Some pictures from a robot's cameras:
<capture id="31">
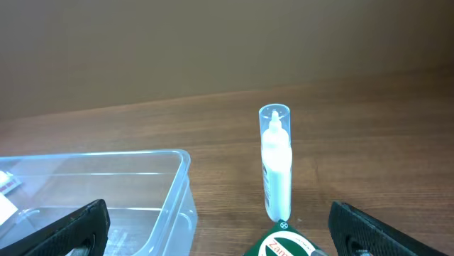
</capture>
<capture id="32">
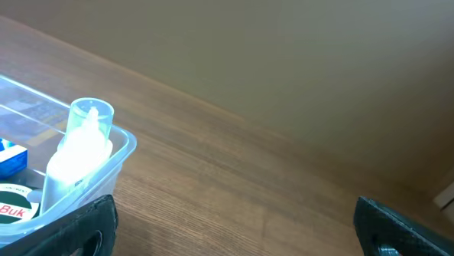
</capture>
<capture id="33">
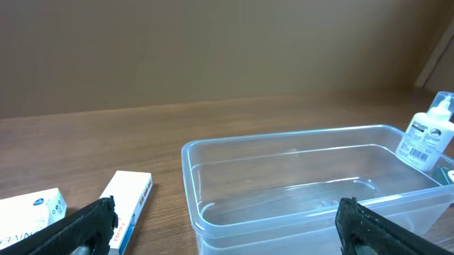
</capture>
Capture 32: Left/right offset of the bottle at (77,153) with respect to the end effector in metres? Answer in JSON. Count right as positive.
{"right_m": -0.128}
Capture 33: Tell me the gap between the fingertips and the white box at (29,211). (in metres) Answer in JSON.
{"answer_m": 0.268}
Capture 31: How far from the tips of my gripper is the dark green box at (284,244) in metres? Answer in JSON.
{"answer_m": 0.159}
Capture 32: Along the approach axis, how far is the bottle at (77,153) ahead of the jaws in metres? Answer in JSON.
{"answer_m": 0.089}
